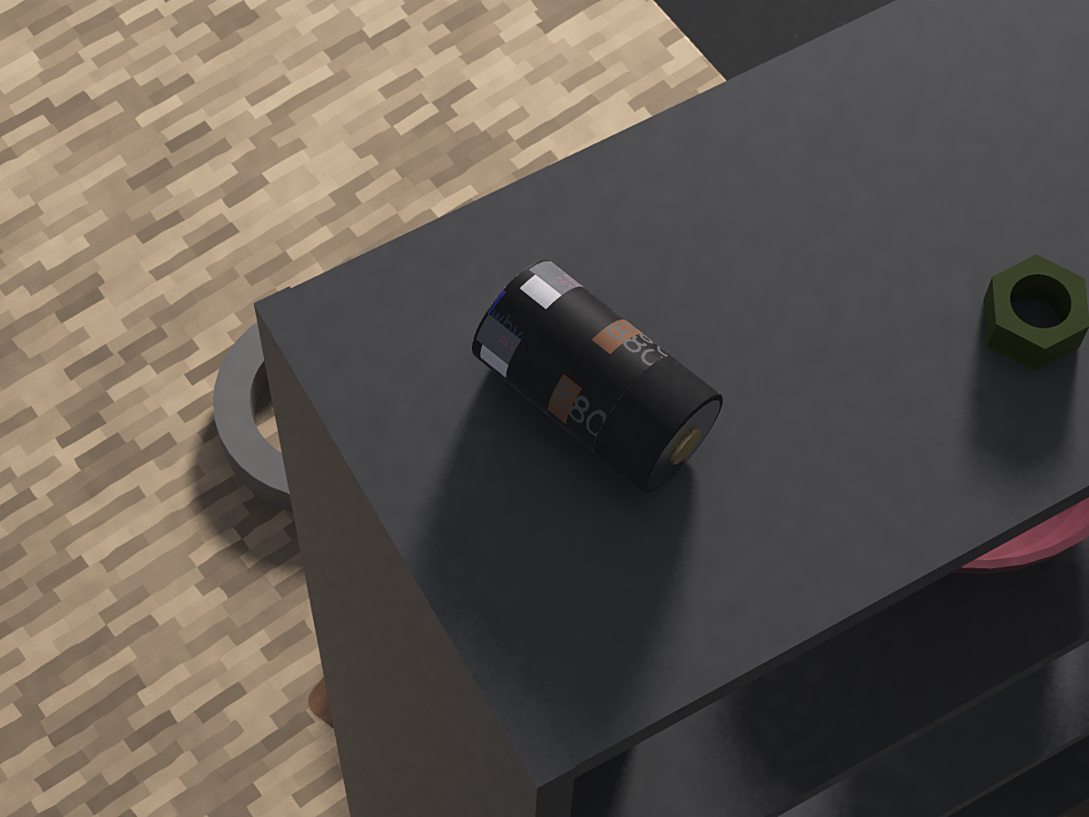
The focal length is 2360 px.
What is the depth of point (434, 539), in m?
0.63
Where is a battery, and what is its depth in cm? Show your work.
Pixel: (596, 375)
Edges: (497, 296), (693, 452)
Apparent size = √((693 − 497)² + (452 − 296)²) = 251 px
True size ≈ 6.6 cm
Distance = focal length × true size / apparent size = 2360 × 6.6 / 251 = 62.1 cm
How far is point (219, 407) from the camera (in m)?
1.22
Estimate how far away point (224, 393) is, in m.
1.22
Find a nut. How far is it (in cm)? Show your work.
Pixel: (1044, 289)
Edges: (1012, 359), (1058, 266)
Apparent size = √((1058 − 1012)² + (359 − 266)²) = 104 px
True size ≈ 2.9 cm
Distance = focal length × true size / apparent size = 2360 × 2.9 / 104 = 65.8 cm
